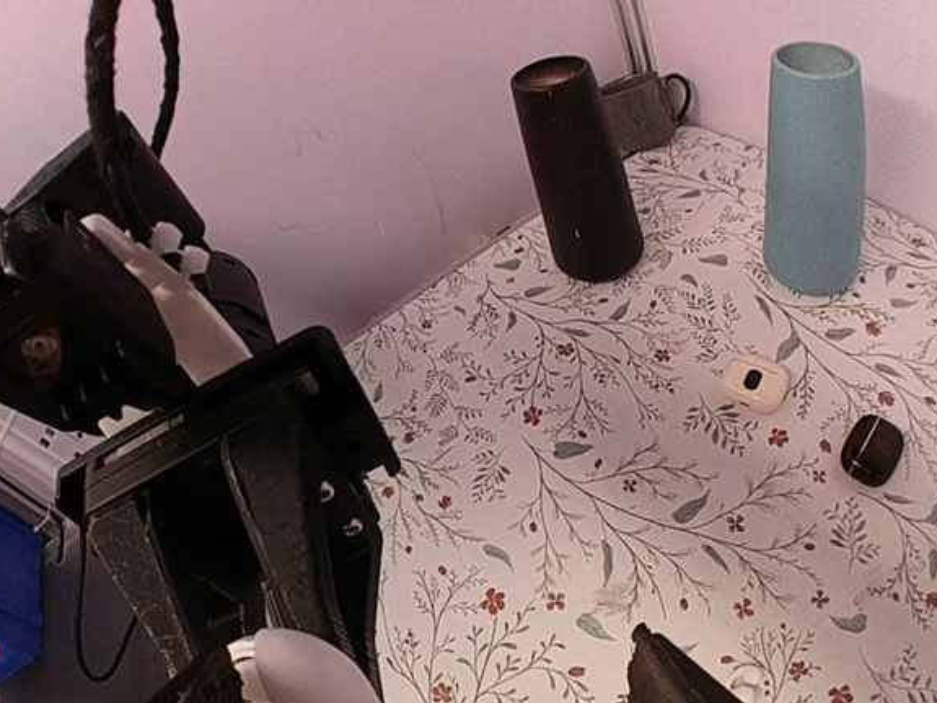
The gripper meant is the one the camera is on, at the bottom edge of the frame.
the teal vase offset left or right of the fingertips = right by 11 in
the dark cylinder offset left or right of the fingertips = right by 5 in
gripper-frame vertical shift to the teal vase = up by 5 in
